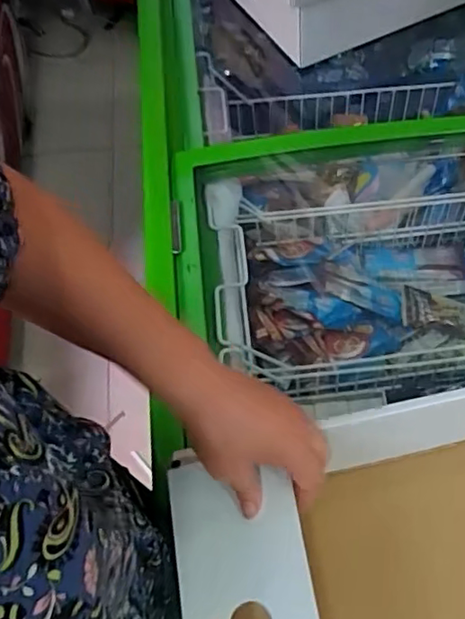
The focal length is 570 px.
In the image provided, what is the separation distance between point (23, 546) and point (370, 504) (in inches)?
15.44

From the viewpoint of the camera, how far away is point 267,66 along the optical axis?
108.0 cm

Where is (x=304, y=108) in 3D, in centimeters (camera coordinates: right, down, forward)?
(14.7, -37.7, 107.9)

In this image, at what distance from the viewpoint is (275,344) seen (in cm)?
87.3

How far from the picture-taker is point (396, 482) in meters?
0.54

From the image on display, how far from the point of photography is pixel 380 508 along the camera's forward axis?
0.54 meters

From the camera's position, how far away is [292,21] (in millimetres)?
831

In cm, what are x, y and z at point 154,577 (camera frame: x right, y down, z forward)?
(-5.6, 21.3, 46.9)

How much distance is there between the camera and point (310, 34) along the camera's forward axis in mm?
840

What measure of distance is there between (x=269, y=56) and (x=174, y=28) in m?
0.17

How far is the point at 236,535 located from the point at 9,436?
0.25 meters

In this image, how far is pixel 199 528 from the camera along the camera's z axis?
463 mm

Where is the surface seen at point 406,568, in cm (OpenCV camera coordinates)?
(16.9, 24.9, 51.9)

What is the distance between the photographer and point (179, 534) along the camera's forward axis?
46.6 cm

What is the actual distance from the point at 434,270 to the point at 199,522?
69.1 centimetres

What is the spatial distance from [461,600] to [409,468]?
0.417 ft

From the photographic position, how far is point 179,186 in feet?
2.61

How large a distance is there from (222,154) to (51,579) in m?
0.64
